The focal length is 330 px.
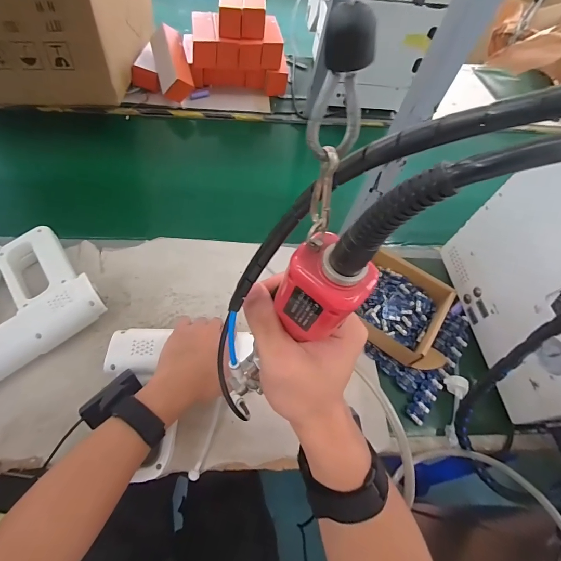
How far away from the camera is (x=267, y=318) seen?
21.4 centimetres

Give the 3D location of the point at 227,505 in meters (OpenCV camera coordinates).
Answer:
(-0.098, 0.390, 0.614)

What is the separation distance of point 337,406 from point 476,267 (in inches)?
17.86

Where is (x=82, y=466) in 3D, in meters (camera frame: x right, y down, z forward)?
(-0.195, 0.180, 0.322)

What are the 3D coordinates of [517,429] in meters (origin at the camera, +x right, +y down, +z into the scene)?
(0.328, 0.206, 0.533)

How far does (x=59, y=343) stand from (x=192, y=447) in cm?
24.5

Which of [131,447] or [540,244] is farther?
[540,244]

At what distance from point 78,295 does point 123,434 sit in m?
0.220

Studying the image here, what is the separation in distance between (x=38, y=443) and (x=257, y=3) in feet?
3.313

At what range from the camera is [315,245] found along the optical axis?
162 mm

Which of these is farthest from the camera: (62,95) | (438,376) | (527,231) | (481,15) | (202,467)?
(62,95)

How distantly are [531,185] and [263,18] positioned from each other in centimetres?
70.5

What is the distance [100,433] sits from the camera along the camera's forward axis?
0.348m

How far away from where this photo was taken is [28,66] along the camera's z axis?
64.6 centimetres

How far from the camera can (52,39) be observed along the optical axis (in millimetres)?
603

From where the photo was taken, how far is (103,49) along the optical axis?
24.95 inches

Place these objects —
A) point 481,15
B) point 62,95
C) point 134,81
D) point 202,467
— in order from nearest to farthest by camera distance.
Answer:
point 481,15 < point 202,467 < point 62,95 < point 134,81

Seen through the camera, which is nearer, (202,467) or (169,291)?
(202,467)

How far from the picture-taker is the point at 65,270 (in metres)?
0.476

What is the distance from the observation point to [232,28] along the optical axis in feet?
2.532

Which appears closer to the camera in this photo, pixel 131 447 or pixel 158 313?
pixel 131 447

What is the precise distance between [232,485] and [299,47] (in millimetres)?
1367

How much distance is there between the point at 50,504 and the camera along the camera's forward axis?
0.984 feet
